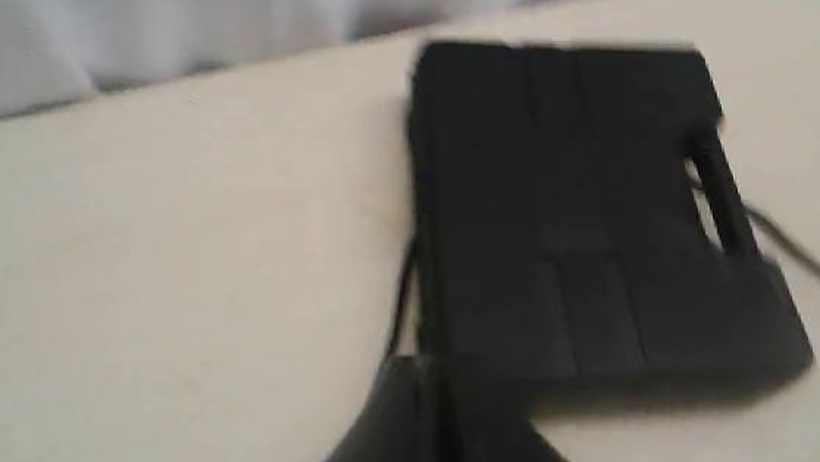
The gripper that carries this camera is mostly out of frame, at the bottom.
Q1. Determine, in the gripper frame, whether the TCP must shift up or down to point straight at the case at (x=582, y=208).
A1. down

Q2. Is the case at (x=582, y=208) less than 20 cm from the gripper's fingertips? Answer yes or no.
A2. no

